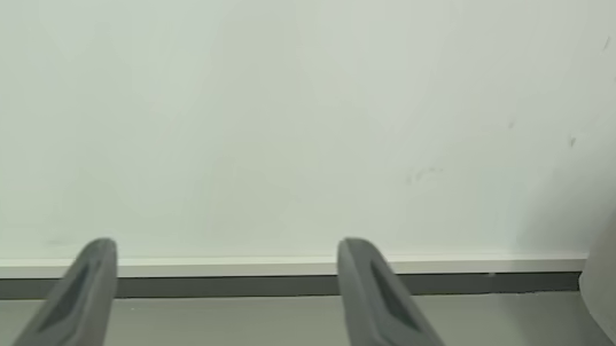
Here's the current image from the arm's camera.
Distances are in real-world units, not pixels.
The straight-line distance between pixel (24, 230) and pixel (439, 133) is 56.2 cm.
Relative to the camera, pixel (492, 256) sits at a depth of 85.1 cm.
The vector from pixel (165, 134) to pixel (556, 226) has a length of 57.5 cm.
